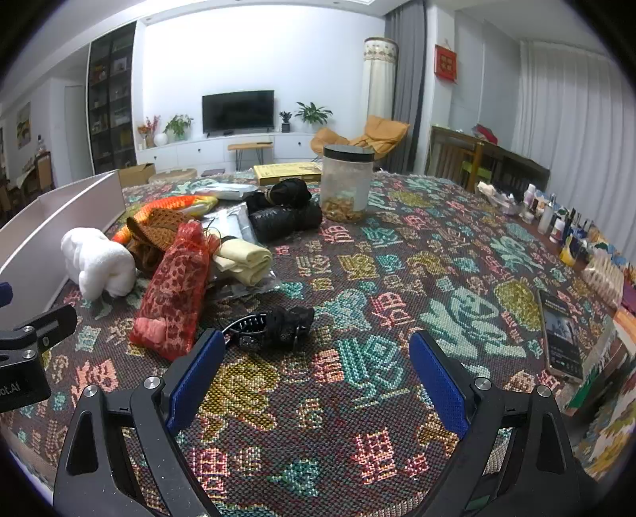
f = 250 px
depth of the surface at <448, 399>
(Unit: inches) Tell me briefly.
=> The surface at <448, 399> appears at a camera distance of 2.6 inches.
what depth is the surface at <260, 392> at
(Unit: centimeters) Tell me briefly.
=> The estimated depth of the surface at <260, 392> from the camera is 16.9 centimeters.
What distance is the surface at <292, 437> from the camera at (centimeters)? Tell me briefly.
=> The distance from the camera to the surface at <292, 437> is 14.0 centimeters.
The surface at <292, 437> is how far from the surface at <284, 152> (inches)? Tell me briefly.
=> Measured point to point, the surface at <284, 152> and the surface at <292, 437> are 118.6 inches apart.
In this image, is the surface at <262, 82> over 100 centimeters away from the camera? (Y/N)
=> Y
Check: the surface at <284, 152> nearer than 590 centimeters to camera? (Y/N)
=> Y
